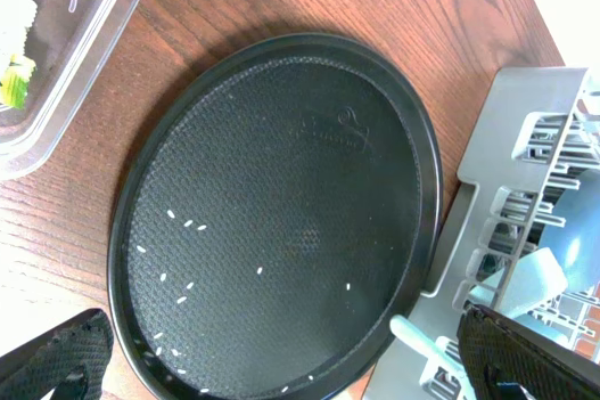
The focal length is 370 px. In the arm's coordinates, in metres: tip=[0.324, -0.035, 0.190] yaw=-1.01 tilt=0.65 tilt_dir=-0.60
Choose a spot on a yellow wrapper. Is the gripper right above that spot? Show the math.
Yellow wrapper: at (16, 83)
Spot straight below the gripper: (122, 195)
Gap right in the picture ≈ -0.051 m
Gap up in the picture ≈ 0.067 m
Picture right, in the arm's axes = (cos(yaw), sin(yaw)) = (cos(-1.01), sin(-1.01)) = (0.532, -0.847)
Picture up, in the arm's axes = (-sin(yaw), cos(yaw)) = (0.847, 0.532)
Move = gap right × picture right + gap up × picture up = -0.051 × (0.532, -0.847) + 0.067 × (0.847, 0.532) = (0.030, 0.079) m
Target = tip + move = (0.324, -0.035) + (0.030, 0.079) = (0.354, 0.044) m
Distance to move = √(0.030² + 0.079²) = 0.085 m
Lined up (within 0.02 m)? 0.085 ≥ 0.02, so no
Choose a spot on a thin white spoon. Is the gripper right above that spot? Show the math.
Thin white spoon: at (417, 336)
Spot straight below the gripper: (122, 195)
Gap right in the picture ≈ 0.279 m
Gap up in the picture ≈ -0.184 m
Picture right, in the arm's axes = (cos(yaw), sin(yaw)) = (cos(-1.01), sin(-1.01)) = (0.532, -0.847)
Picture up, in the arm's axes = (-sin(yaw), cos(yaw)) = (0.847, 0.532)
Move = gap right × picture right + gap up × picture up = 0.279 × (0.532, -0.847) + (-0.184) × (0.847, 0.532) = (-0.007, -0.334) m
Target = tip + move = (0.324, -0.035) + (-0.007, -0.334) = (0.317, -0.369) m
Distance to move = √((-0.007)² + (-0.334)²) = 0.334 m
Lined up (within 0.02 m)? 0.334 ≥ 0.02, so no
